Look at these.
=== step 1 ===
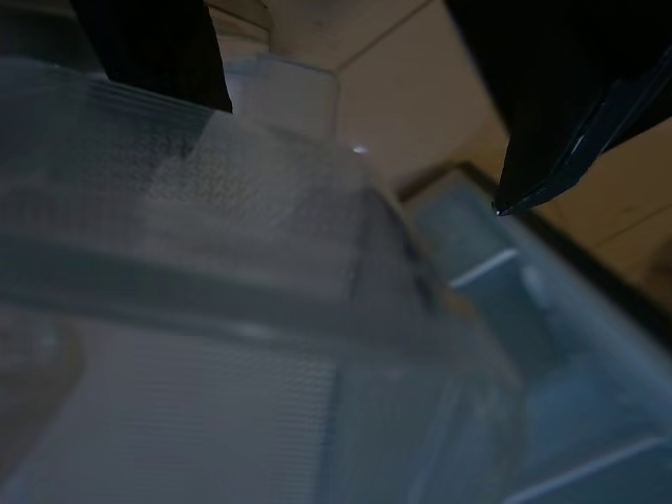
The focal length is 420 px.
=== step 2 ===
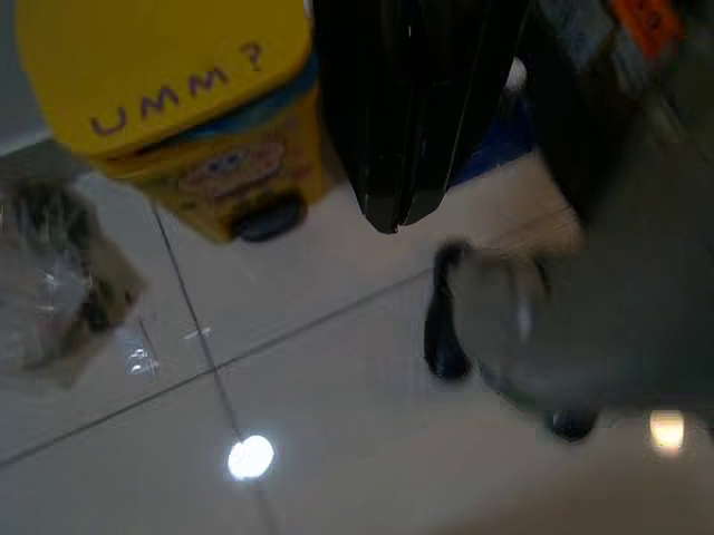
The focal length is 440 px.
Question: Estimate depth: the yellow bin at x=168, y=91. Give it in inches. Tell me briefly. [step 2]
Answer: 11.2 inches or so.

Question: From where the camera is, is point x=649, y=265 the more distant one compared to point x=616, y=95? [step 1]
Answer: yes

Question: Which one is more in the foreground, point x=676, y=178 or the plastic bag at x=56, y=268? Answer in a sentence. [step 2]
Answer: It looks like point x=676, y=178 is nearer.

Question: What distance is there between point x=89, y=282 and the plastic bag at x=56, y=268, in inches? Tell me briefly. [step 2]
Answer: Around 1.2 inches.

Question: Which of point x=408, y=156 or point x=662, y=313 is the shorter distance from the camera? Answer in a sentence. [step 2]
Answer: Point x=408, y=156 is closest.

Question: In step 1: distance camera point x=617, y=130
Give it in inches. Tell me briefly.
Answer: Maybe 2.9 inches.

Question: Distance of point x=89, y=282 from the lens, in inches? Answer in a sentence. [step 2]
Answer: The depth is 16.3 inches.

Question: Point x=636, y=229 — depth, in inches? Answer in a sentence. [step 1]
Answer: It's 33.6 inches away.

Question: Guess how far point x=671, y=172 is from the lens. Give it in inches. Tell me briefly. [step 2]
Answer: Roughly 5.7 inches.

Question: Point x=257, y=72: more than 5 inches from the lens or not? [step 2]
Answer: yes

